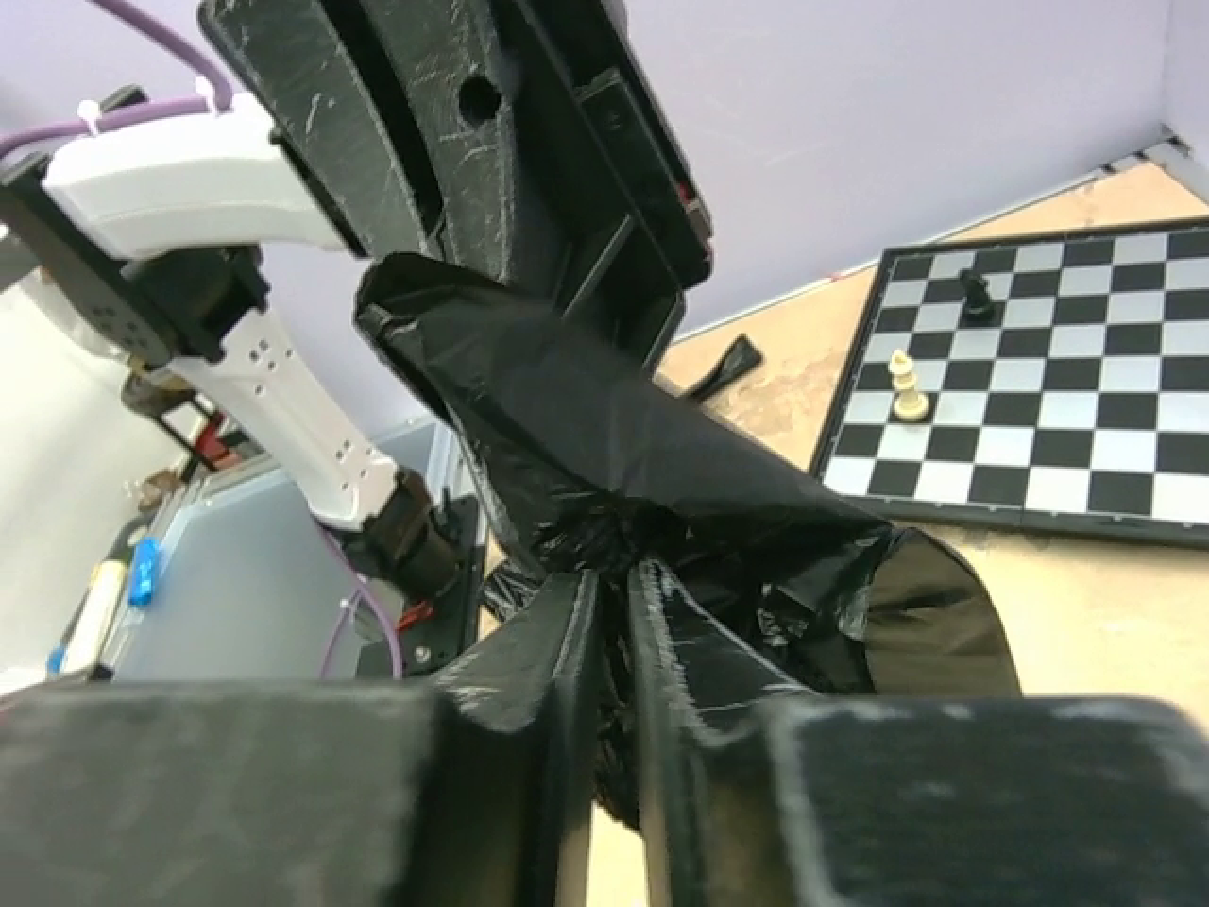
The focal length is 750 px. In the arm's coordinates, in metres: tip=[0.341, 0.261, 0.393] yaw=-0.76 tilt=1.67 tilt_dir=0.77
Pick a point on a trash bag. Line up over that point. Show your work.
Trash bag: pixel (601, 473)
Going straight down, the gripper lands at: (612, 554)
Error right in the picture ~ 0.010 m
Error up in the picture ~ -0.006 m (as if seen from straight overhead; perspective puts the point's pixel above the landing spot)
Picture right, in the arm's axes = (cos(yaw), sin(yaw)) = (cos(-0.76), sin(-0.76)) = (0.725, -0.689)
Picture up, in the arm's axes = (-sin(yaw), cos(yaw)) = (0.689, 0.725)
Move = error right * picture right + error up * picture up = 0.010 * (0.725, -0.689) + (-0.006) * (0.689, 0.725) = (0.003, -0.011) m
Goal = tip + move = (0.341, 0.261) + (0.003, -0.011) = (0.344, 0.250) m
Length of the move = sqrt(0.003**2 + (-0.011)**2) = 0.011 m
Lined up already (within 0.02 m)? 0.011 < 0.02, so yes
